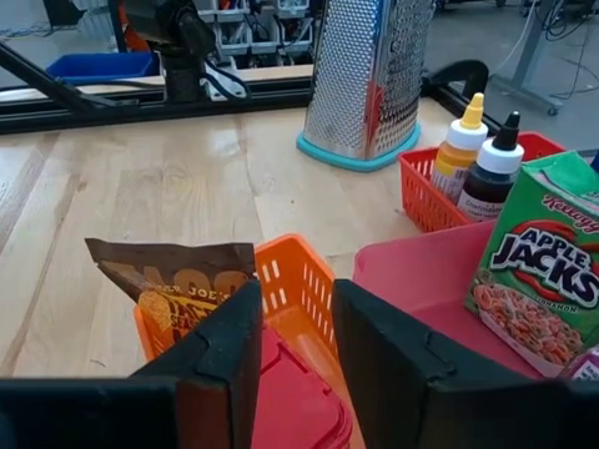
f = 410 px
Operator: How far is the cereal box seen at (x=560, y=288) displaced sideways from the gripper fingers? Use a full sentence.
Robot: Centering the tool tip on the cereal box seen at (x=560, y=288) calls for a sideways translation of 6.3 in to the right.
Operator: How far is the cereal box seen at (x=560, y=288) in front of your fingers, counting only the gripper's forward direction? Use a full sentence.
Robot: The axial distance from the jaws to the cereal box seen at (x=560, y=288) is 4.0 in.
Operator: Which way, and how far, should the hand shift sideways to be centered on the brown taco-mix packet? Use a full sentence.
Robot: To line the gripper up with the brown taco-mix packet, it needs to move 1.9 in to the left.
Operator: How far does the TCP still need to travel forward to reach the level of the brown taco-mix packet? Use a full sentence.
Robot: The approach depth from the fingertips to the brown taco-mix packet is about 2.6 in.
